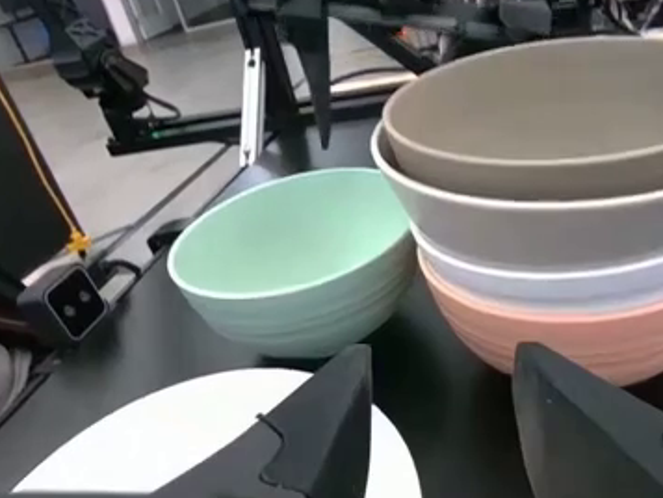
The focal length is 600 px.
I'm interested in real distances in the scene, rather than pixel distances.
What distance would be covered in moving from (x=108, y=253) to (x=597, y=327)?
0.388 m

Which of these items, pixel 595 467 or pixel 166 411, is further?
pixel 166 411

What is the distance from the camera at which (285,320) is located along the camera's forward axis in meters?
0.267

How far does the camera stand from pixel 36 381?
1.172ft

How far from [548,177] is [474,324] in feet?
0.203

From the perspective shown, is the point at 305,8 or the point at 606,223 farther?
the point at 305,8

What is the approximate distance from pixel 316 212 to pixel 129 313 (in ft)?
0.457

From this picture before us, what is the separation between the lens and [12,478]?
29.7 centimetres

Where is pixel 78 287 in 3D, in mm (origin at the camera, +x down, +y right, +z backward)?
(24, -158, -388)

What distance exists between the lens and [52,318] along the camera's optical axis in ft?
1.207

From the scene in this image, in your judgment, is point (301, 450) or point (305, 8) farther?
point (305, 8)

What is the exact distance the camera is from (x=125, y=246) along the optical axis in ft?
1.594

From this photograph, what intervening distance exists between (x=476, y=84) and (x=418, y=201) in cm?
10.1

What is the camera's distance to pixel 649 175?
16.8 cm

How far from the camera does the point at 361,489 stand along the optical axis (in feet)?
0.285

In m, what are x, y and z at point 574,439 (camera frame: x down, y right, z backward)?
(0.025, 0.032, -0.075)

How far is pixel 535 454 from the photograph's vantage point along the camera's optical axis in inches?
3.48

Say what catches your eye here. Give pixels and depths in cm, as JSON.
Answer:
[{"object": "bowls", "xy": [545, 329], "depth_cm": 19.5}]
